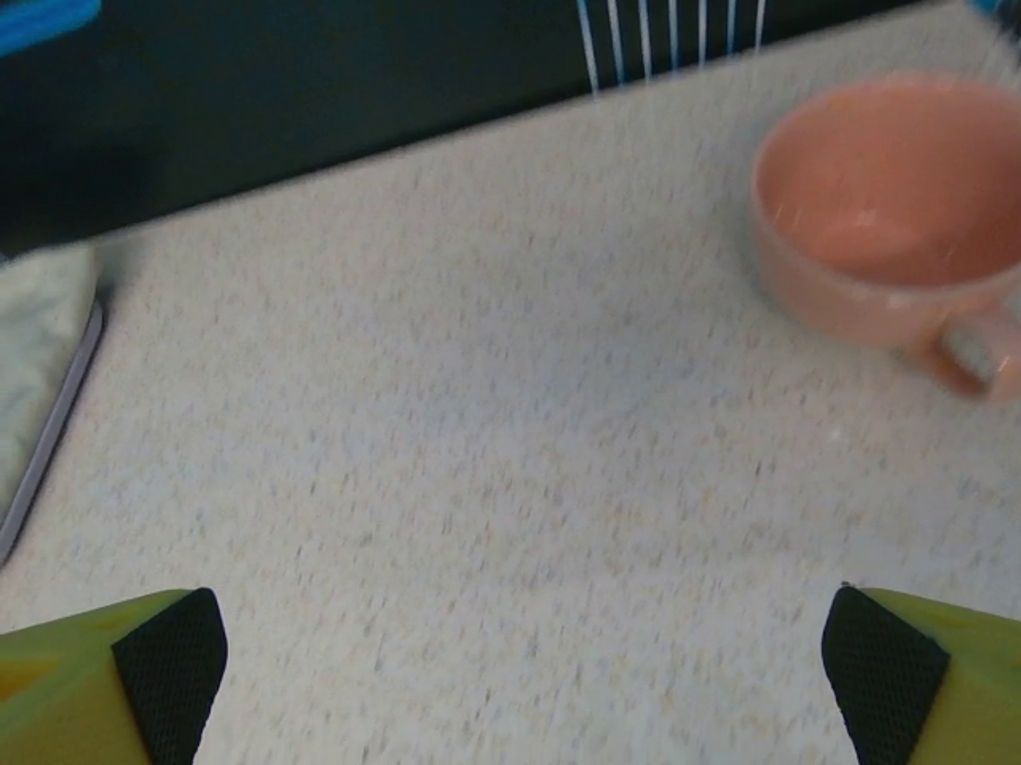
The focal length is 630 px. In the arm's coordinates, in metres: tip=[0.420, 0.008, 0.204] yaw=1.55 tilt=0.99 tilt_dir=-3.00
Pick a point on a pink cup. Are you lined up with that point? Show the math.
Pink cup: at (878, 222)
Going straight down, the gripper lands at: (634, 695)
Offset right in the picture ≈ 0.140 m
Offset up in the picture ≈ 0.202 m
Picture right, in the arm's axes = (cos(yaw), sin(yaw)) = (cos(1.55), sin(1.55)) = (0.021, 1.000)
Picture up, in the arm's axes = (-sin(yaw), cos(yaw)) = (-1.000, 0.021)
Move = offset right × picture right + offset up × picture up = 0.140 × (0.021, 1.000) + 0.202 × (-1.000, 0.021) = (-0.199, 0.144) m
Goal = tip + move = (0.420, 0.008) + (-0.199, 0.144) = (0.221, 0.152) m
Distance to move = √((-0.199)² + 0.144²) = 0.246 m
Lined up (within 0.02 m)? 0.246 ≥ 0.02, so no
